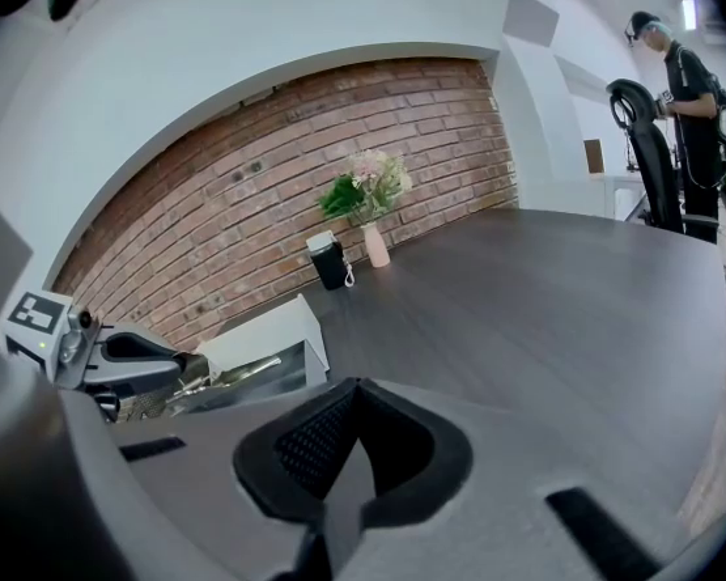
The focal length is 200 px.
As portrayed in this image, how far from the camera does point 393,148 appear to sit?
1.946 ft

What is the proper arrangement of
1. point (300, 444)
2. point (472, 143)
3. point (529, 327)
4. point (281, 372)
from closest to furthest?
point (300, 444)
point (529, 327)
point (281, 372)
point (472, 143)

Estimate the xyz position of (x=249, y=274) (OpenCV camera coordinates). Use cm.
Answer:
(-40.7, -5.6, 64.4)

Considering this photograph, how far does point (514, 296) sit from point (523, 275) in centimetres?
6.7

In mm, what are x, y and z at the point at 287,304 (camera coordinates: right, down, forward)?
(-146, 27, 365)

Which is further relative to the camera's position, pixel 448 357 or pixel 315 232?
pixel 315 232

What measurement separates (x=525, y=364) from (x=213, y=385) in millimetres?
318

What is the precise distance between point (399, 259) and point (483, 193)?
21.04 inches

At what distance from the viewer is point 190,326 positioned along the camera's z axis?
25.86 inches

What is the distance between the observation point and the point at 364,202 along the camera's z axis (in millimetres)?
503

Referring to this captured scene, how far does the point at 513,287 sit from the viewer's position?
0.28 metres

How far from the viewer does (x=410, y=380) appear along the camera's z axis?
217 millimetres

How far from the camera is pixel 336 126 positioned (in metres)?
0.53

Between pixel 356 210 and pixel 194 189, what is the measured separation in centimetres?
57.4

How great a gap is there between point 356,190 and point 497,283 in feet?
1.30

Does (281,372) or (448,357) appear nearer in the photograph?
(448,357)

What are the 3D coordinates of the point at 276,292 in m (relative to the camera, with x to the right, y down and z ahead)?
(-0.317, 0.009, 0.687)

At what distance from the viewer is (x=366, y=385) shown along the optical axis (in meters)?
0.10

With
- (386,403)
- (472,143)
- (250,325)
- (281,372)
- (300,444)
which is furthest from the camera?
(472,143)

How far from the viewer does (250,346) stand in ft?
0.93

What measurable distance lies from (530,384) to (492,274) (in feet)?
0.76

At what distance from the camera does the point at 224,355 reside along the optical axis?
0.28 meters

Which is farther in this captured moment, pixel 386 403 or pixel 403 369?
pixel 403 369
